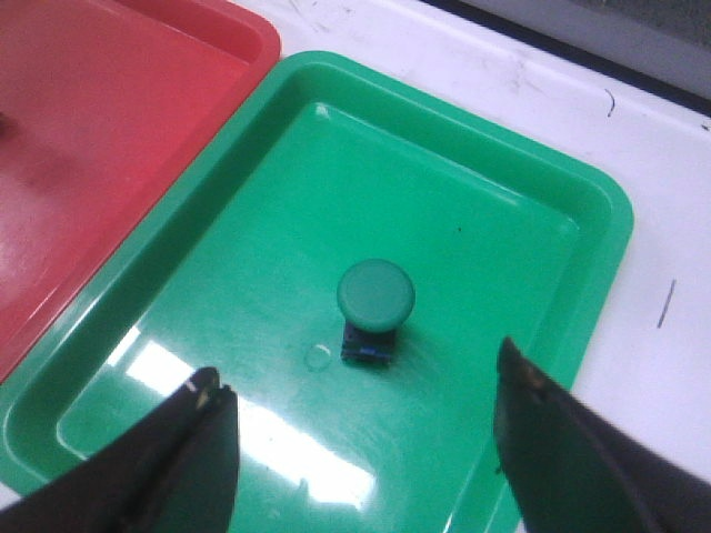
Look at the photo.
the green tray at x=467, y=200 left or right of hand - right
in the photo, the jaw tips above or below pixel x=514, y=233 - below
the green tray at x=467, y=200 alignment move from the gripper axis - right 7 cm, then down 3 cm
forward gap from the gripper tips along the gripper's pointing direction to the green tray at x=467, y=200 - 27 cm
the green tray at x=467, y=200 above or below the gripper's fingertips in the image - above
